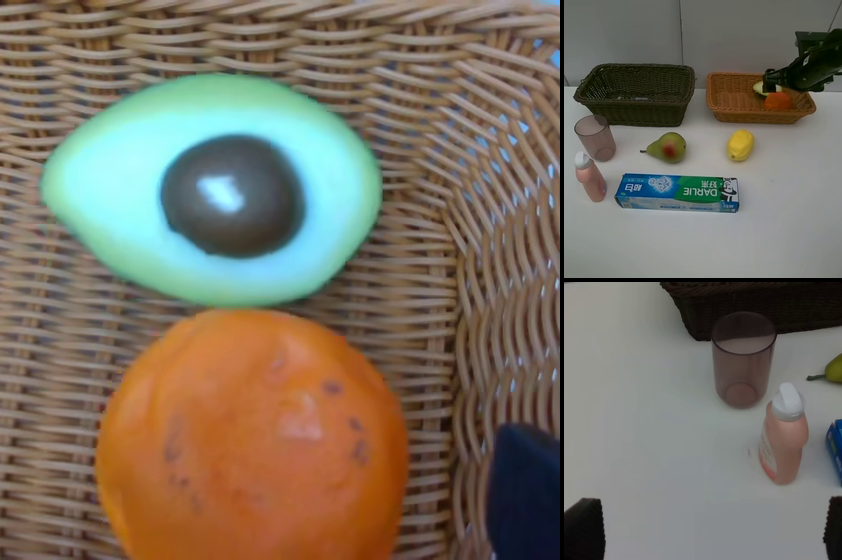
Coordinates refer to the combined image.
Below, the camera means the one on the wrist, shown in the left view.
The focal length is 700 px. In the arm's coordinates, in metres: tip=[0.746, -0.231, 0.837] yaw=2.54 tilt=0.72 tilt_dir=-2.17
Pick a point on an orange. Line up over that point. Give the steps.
Orange: at (254, 437)
Going straight down, the gripper lands at: (217, 478)
Gap right in the picture ~ 0.009 m
Gap up in the picture ~ 0.008 m
Picture right, in the arm's axes = (cos(yaw), sin(yaw)) = (cos(2.54), sin(2.54)) = (-0.824, 0.566)
Picture up, in the arm's axes = (-sin(yaw), cos(yaw)) = (-0.566, -0.824)
Move = gap right * picture right + gap up * picture up = 0.009 * (-0.824, 0.566) + 0.008 * (-0.566, -0.824) = (-0.012, -0.001) m
Target = tip + move = (0.746, -0.231) + (-0.012, -0.001) = (0.734, -0.232) m
Distance to move = sqrt((-0.012)**2 + (-0.001)**2) = 0.012 m
Lined up already (within 0.02 m)? 0.012 < 0.02, so yes
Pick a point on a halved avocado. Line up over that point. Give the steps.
Halved avocado: at (213, 188)
Going straight down, the gripper lands at: (217, 478)
Gap right in the picture ~ 0.001 m
Gap up in the picture ~ 0.071 m
Picture right, in the arm's axes = (cos(yaw), sin(yaw)) = (cos(2.54), sin(2.54)) = (-0.824, 0.566)
Picture up, in the arm's axes = (-sin(yaw), cos(yaw)) = (-0.566, -0.824)
Move = gap right * picture right + gap up * picture up = 0.001 * (-0.824, 0.566) + 0.071 * (-0.566, -0.824) = (-0.041, -0.058) m
Target = tip + move = (0.746, -0.231) + (-0.041, -0.058) = (0.705, -0.289) m
Distance to move = sqrt((-0.041)**2 + (-0.058)**2) = 0.071 m
Lined up already (within 0.02 m)? 0.071 >= 0.02, so no
